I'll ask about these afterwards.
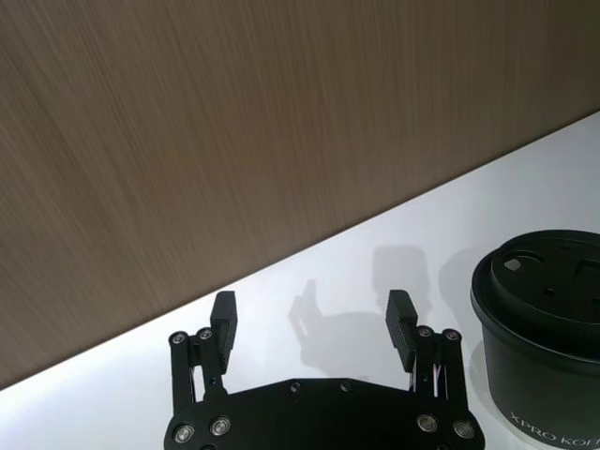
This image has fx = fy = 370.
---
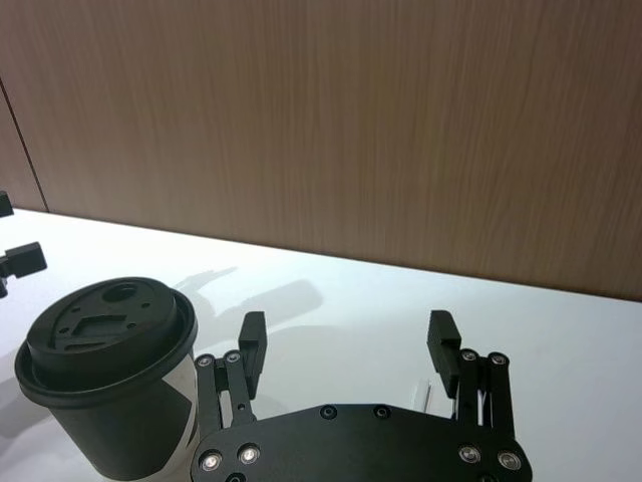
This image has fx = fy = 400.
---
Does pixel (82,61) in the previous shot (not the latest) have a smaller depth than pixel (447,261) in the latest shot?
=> Yes
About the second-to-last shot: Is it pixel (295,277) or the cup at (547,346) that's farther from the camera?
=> Pixel (295,277)
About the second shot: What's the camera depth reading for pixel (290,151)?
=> ~42.3 centimetres
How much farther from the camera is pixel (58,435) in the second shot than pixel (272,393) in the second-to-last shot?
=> 14.3 centimetres
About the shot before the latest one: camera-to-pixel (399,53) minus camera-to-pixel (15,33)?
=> ~14.3 centimetres
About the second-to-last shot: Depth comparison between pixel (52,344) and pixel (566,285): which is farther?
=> Pixel (52,344)
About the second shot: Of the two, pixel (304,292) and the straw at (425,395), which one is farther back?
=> Pixel (304,292)
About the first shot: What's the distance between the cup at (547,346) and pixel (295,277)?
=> ~25.2 centimetres
